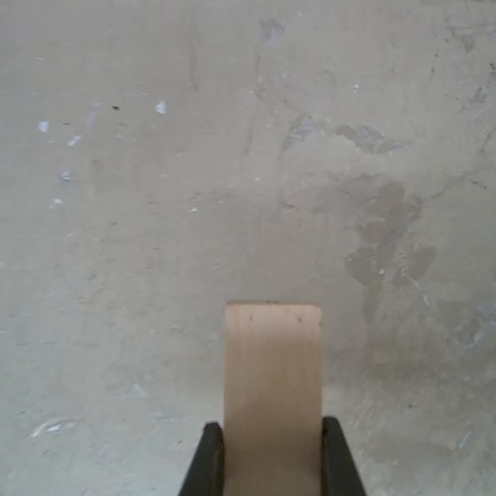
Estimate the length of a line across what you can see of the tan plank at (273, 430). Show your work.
True span ~ 2.2 cm
Opposite edges: (223, 429), (320, 431)
Apparent span = sqrt((320 - 223)**2 + (431 - 429)**2) = 97 px
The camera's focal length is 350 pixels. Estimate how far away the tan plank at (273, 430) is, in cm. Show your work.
Depth = focal length * true span / apparent span = 350 * 2.2 / 97 = 7.9 cm
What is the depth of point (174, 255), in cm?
19.0
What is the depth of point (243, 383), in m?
0.082
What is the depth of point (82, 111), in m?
0.213
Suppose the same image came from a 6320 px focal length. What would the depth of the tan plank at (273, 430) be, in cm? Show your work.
Depth = focal length * true span / apparent span = 6320 * 2.2 / 97 = 143.3 cm
